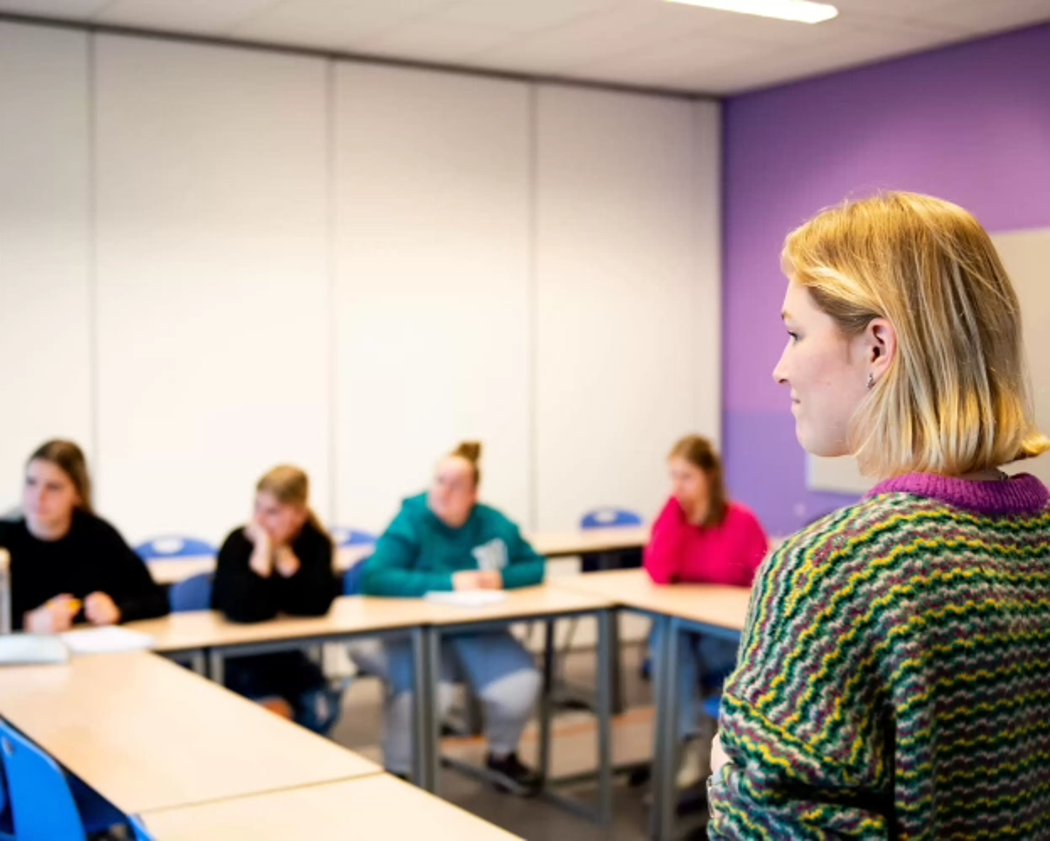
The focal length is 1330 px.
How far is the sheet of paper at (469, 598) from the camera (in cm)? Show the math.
Edges: (423, 598), (505, 598)
Physical size ≈ 28.0 cm
Apparent size = 505 - 423 = 82 px
Distance = focal length * physical size / apparent size = 1330 * 28.0 / 82 = 454.1 cm
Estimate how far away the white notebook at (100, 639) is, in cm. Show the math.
Edges: (64, 642), (150, 637)
Physical size ≈ 24.8 cm
Apparent size = sqrt((150 - 64)^2 + (642 - 637)^2) = 86 px
Distance = focal length * physical size / apparent size = 1330 * 24.8 / 86 = 383.5 cm
